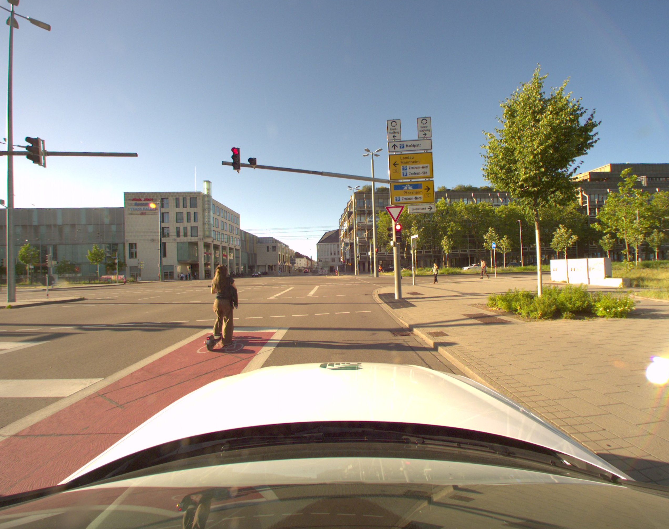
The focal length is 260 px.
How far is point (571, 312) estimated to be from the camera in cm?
635

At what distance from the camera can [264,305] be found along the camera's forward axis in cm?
1017

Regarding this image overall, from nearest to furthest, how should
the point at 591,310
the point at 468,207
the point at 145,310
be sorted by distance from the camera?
the point at 591,310
the point at 145,310
the point at 468,207

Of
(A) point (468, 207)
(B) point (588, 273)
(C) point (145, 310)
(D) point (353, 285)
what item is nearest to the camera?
(C) point (145, 310)

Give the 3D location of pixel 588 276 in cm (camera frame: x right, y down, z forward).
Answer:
(1398, 63, 1386)

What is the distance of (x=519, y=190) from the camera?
716cm

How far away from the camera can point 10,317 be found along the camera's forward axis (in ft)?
28.0

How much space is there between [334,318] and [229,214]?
267 ft

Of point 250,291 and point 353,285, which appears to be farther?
point 353,285

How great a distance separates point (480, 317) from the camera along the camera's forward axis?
21.5 feet

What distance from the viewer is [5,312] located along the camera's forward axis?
31.7 feet

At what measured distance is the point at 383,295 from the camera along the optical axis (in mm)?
12860

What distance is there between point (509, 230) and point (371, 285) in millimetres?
52778

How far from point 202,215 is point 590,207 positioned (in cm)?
10068

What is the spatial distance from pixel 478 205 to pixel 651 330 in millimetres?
62482

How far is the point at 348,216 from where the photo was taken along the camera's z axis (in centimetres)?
6728

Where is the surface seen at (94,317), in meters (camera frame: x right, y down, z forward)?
(-7.81, 1.69, 8.43)

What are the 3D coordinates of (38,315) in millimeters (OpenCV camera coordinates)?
(-10145, 1730, 8903)

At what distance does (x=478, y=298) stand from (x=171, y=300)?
544 inches

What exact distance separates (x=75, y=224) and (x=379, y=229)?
70816mm

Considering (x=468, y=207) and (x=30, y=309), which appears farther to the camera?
(x=468, y=207)

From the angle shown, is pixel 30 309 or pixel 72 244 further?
pixel 72 244

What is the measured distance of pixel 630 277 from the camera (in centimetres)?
1414
